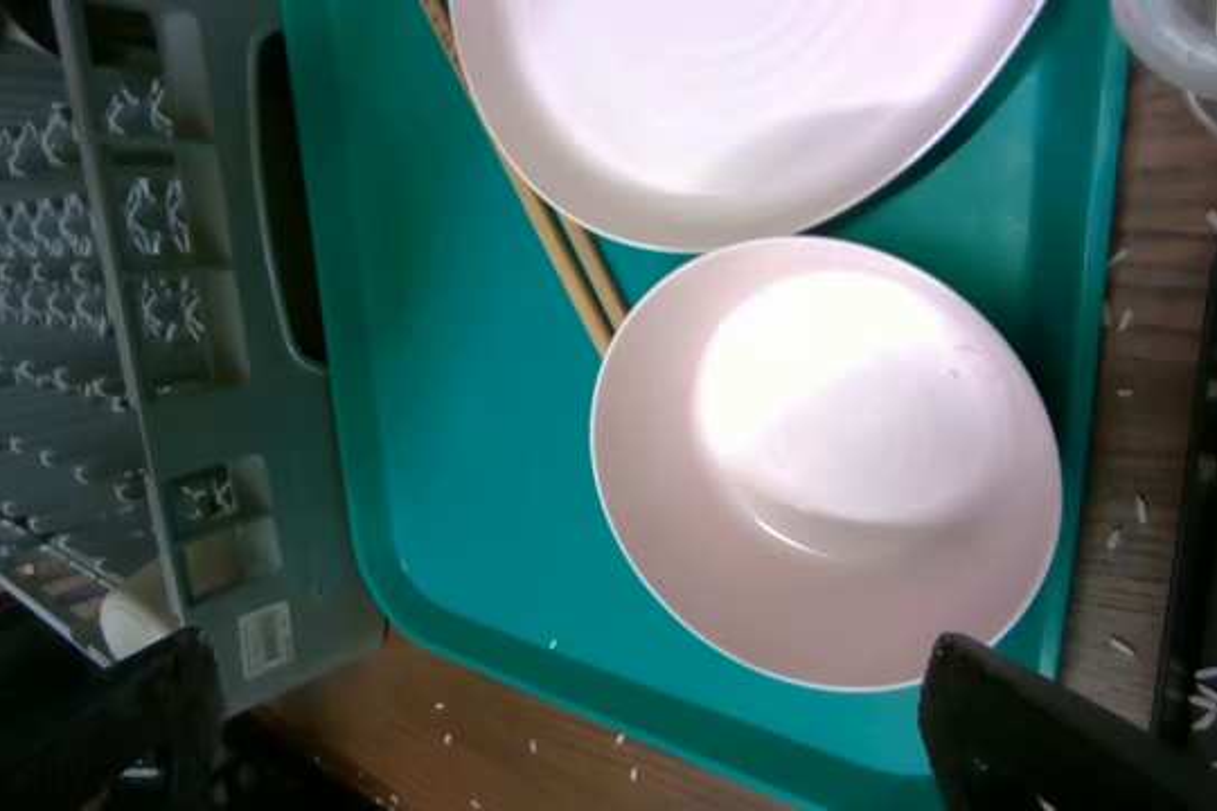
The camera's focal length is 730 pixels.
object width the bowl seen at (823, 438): 4.9 in
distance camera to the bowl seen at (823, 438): 8.8 in
